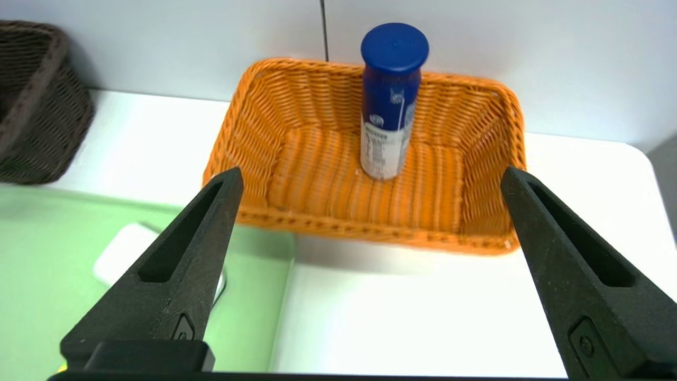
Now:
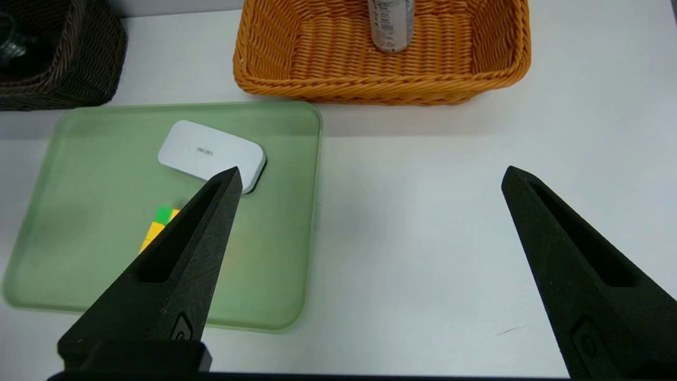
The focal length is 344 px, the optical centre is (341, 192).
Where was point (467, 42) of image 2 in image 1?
[459, 180]
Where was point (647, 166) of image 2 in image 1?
hidden
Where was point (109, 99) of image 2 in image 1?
[55, 179]
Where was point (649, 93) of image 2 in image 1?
[639, 262]
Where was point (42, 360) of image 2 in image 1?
out of view
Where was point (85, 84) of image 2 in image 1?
[27, 166]
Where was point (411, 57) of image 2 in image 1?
[400, 186]
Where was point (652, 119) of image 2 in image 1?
hidden
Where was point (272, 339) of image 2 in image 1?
out of view
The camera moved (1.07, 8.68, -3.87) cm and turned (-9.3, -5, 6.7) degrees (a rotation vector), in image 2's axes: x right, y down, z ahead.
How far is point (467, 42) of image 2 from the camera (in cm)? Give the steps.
Match in image 1: (459, 180)
Lens distortion: small
Without the rotation = (459, 180) rotated by (9.3, 5, -6.7) degrees = (491, 105)
Parallax in y = 105 - 42 = 63 px
Pixels from centre = 105 - 192 = -87 px
Depth = (focal length * move down - pixels from centre * move ahead) / parallax = (344 * 8.68 - (-87) * (-3.87)) / 63 = (2985.92 - 336.69) / 63 = 2649.23 / 63 = 42.1 cm
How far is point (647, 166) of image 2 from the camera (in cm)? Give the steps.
Match in image 1: hidden, so can't triangulate
Depth by eye ~ 35.1 cm
